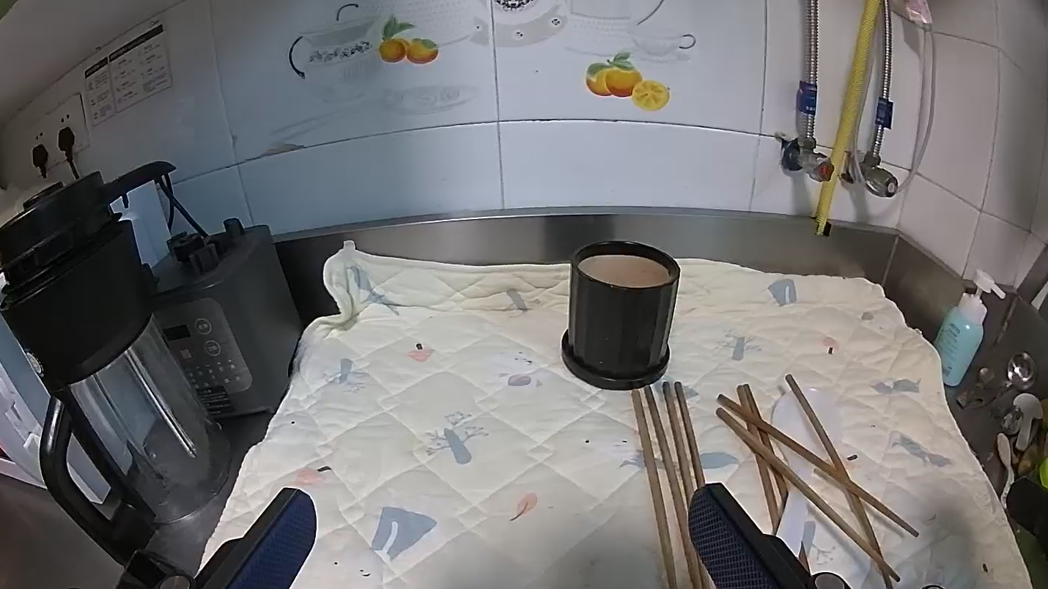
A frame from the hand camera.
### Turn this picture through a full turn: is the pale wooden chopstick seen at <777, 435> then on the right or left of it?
Right.

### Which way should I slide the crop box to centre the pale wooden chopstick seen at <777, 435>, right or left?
Right.

